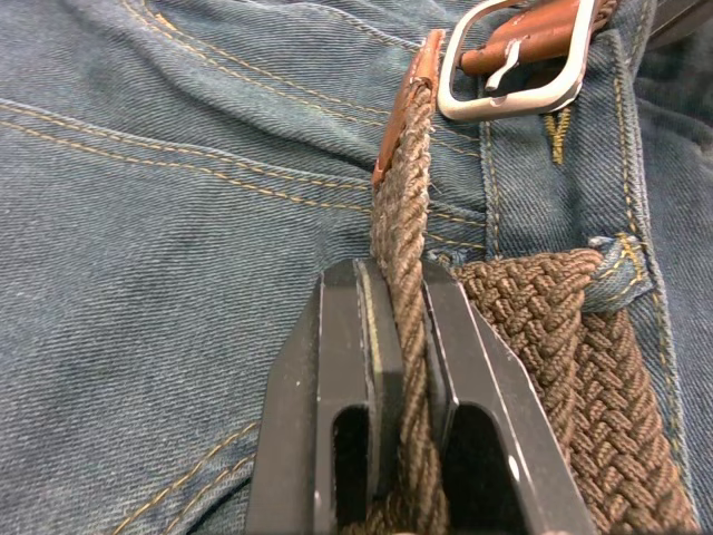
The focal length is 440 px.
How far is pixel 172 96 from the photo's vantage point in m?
0.111

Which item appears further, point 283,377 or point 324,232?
point 324,232

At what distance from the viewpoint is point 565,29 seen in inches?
4.00

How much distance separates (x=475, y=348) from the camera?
64 mm

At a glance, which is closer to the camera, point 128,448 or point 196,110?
point 128,448

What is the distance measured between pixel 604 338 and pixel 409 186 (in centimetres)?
4.6

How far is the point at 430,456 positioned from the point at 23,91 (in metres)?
0.131

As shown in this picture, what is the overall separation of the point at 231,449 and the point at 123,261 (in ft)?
0.148

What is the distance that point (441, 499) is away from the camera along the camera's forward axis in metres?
0.061

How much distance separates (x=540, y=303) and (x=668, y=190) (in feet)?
0.210

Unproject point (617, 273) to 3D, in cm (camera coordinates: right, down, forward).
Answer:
(5.1, 0.2, 8.5)

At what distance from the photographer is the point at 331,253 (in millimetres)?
104

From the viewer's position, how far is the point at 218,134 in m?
0.110

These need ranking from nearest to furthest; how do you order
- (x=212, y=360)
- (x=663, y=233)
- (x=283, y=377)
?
1. (x=283, y=377)
2. (x=212, y=360)
3. (x=663, y=233)

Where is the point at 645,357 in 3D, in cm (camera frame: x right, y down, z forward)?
(6.1, 1.9, 9.1)

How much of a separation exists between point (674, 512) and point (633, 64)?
9.4 centimetres

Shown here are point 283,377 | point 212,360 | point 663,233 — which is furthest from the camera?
point 663,233

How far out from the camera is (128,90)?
0.112 m

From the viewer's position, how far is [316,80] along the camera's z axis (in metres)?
0.121

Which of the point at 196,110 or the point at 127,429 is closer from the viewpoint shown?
the point at 127,429

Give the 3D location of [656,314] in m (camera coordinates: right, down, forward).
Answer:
(0.064, 0.011, 0.091)

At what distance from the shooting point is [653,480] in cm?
7.0

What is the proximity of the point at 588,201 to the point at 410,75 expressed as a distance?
0.048 meters
